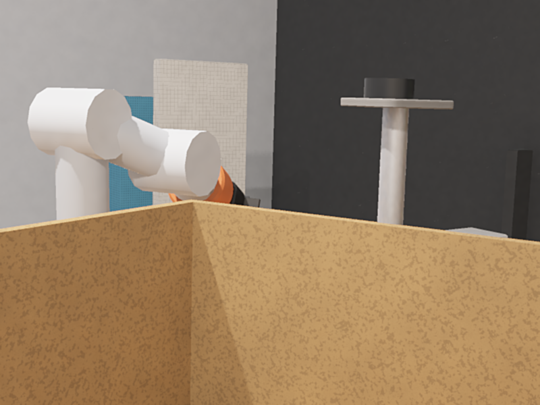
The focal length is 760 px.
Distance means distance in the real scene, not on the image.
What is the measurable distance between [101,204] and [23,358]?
0.286 metres

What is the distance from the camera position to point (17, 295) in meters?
0.505

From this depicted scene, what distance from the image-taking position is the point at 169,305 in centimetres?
63.9

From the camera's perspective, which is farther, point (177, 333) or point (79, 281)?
point (177, 333)

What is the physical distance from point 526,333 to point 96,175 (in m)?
0.451

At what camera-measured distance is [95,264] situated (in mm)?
562

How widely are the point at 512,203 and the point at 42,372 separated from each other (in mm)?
2535

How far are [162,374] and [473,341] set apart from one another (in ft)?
0.860

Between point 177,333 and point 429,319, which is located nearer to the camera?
point 429,319

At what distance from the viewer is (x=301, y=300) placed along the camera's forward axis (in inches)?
23.71

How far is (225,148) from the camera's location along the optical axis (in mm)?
2503

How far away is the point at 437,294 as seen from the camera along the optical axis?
0.539 meters

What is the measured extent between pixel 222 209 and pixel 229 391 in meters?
0.157

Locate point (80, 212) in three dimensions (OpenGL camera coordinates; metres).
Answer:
(-0.192, -0.010, -0.769)

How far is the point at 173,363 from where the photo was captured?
2.138ft

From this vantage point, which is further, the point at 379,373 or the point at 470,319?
the point at 379,373

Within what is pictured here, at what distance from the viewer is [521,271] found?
0.505 meters

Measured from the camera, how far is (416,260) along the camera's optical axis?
54.5 cm

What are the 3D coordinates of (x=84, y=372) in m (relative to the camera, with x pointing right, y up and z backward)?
(-0.138, -0.126, -0.564)

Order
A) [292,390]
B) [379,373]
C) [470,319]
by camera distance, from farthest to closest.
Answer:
[292,390] > [379,373] > [470,319]

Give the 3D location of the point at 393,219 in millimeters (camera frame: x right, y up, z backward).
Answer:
(120, -17, -743)

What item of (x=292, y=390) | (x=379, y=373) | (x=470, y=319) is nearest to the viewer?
(x=470, y=319)

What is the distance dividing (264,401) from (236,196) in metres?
0.355
